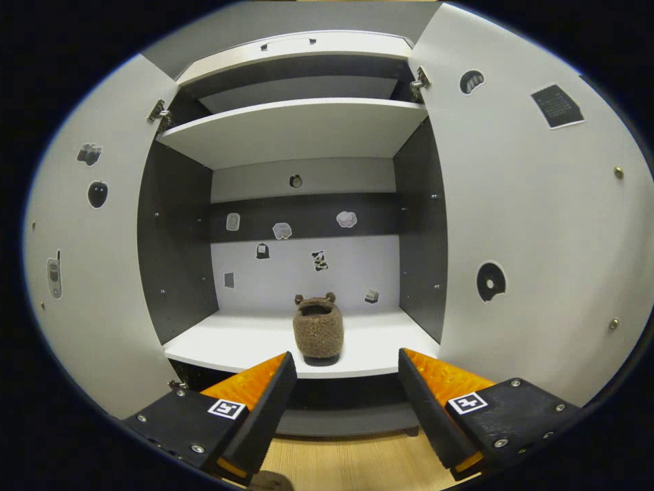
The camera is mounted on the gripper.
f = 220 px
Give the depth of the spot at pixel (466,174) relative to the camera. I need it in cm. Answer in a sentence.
The camera sees the spot at pixel (466,174) at a depth of 19.6 centimeters.

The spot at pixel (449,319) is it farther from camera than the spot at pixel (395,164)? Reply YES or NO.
NO.

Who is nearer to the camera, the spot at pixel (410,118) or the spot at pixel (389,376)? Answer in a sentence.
In the depth comparison of the spot at pixel (410,118) and the spot at pixel (389,376), the closer one is the spot at pixel (410,118).

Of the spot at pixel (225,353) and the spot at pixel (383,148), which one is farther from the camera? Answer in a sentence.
Of the spot at pixel (383,148) and the spot at pixel (225,353), the one farther from the camera is the spot at pixel (383,148).

